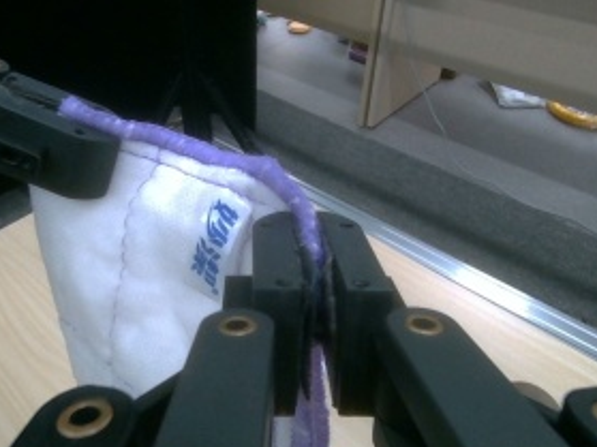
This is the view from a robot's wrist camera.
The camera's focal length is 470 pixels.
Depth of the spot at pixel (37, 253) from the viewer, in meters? About 0.504m from the camera.
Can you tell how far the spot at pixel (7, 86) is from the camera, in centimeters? That's 13.6cm.
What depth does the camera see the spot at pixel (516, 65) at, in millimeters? About 1408mm.
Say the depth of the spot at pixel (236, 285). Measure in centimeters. 8.2cm or so.
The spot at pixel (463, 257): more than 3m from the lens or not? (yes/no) no
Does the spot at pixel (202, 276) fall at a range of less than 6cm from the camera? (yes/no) no
